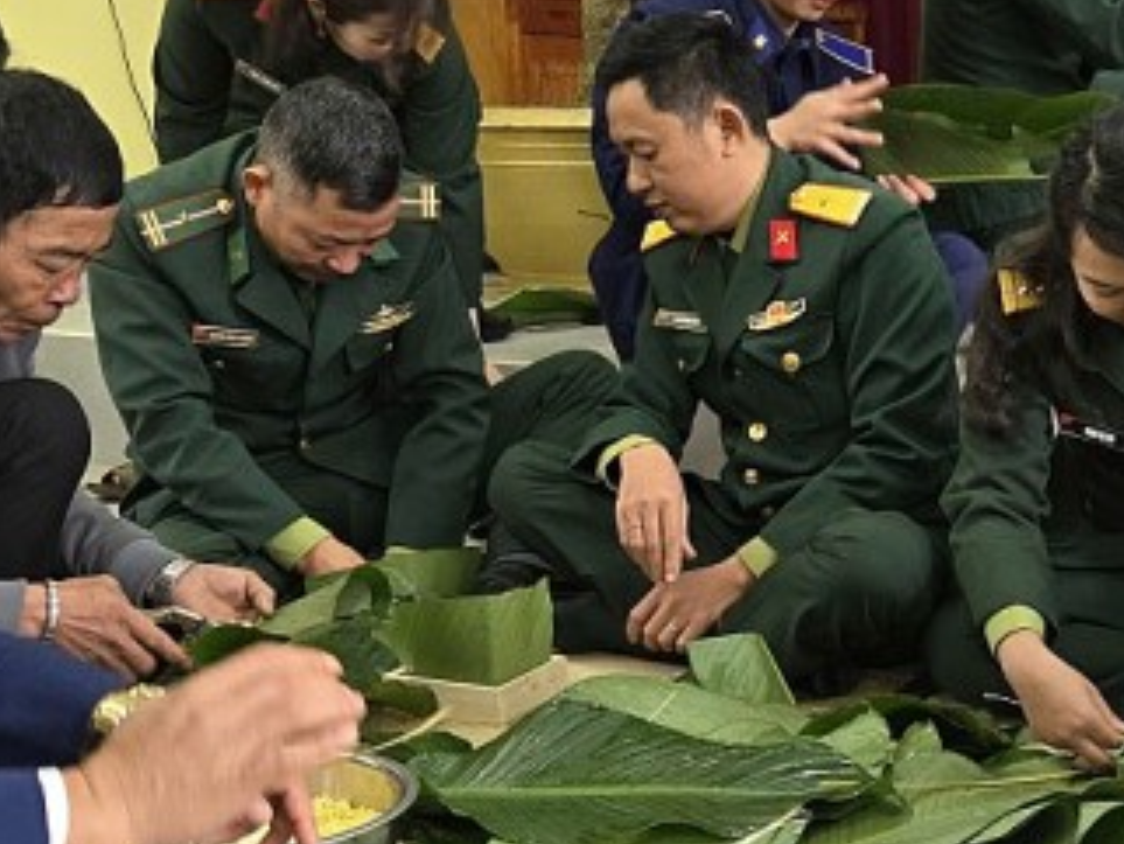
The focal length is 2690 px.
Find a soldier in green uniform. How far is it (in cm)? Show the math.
Location: (775, 386)
Edge pixels: (733, 29), (803, 688)
Size in pixels = √((803 − 733)² + (688 − 29)²) = 663 px
True size ≈ 78.0 cm
Distance from the camera = focal length × true size ÷ size in pixels = 2690 × 78.0 ÷ 663 = 316.5 cm
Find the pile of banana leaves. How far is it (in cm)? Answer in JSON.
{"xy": [779, 814], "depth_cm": 222.9}
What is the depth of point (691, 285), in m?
3.244
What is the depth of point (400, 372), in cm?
343.4
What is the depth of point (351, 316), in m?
3.283
